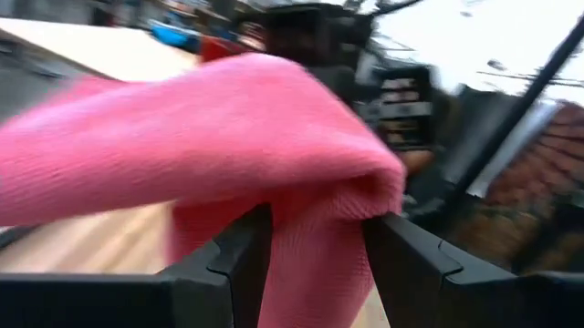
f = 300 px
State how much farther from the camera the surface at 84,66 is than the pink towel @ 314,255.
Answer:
approximately 1.140 m
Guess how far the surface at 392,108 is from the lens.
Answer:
approximately 0.202 m
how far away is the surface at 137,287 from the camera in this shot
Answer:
approximately 0.034 m
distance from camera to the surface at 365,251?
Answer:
approximately 0.103 m
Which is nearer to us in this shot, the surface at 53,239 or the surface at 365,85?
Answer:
the surface at 365,85
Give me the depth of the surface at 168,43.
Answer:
approximately 2.566 m
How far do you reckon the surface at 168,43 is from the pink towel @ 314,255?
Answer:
approximately 2.915 m
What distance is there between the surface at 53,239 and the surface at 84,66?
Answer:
approximately 1.076 m
